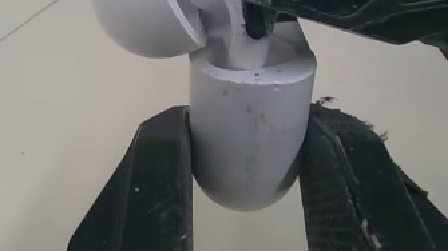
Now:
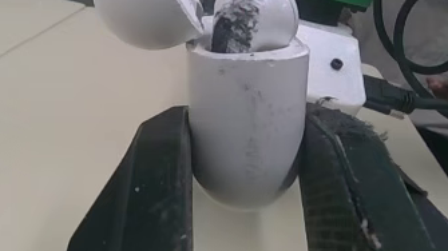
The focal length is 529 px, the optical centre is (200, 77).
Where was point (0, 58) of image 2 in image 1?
[25, 13]
